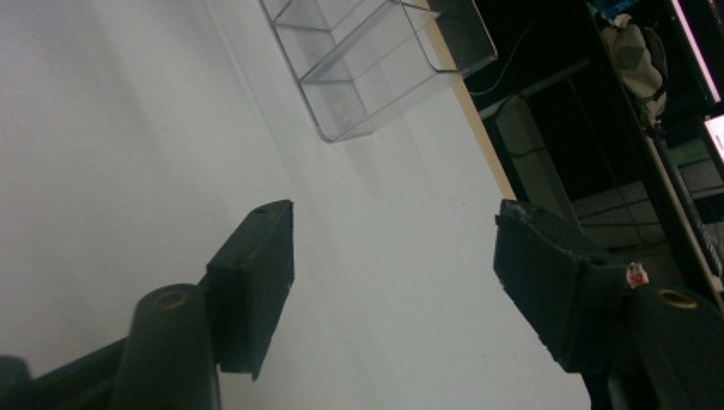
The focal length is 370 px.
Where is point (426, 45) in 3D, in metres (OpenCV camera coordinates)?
(0.039, -0.096, 0.223)

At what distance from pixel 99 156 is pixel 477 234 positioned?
28.9cm

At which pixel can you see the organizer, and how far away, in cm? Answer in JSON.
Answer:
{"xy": [376, 70], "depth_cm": 20.4}

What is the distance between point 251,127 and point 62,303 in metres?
0.117

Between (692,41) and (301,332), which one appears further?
(692,41)

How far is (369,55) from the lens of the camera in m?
0.201

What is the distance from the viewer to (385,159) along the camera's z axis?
28.0 cm

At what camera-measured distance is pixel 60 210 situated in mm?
131

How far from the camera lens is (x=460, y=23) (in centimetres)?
21.7

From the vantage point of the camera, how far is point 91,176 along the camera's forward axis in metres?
0.141

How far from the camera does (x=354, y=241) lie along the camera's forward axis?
230 millimetres

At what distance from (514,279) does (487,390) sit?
22.8cm

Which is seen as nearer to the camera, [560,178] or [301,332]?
[301,332]

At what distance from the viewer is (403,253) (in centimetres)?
26.0

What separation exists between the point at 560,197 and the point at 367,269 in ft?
5.156

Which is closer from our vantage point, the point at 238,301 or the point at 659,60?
the point at 238,301

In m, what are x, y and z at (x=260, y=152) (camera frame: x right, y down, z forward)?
(-0.055, -0.028, 0.202)

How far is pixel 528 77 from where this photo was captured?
4.892 ft
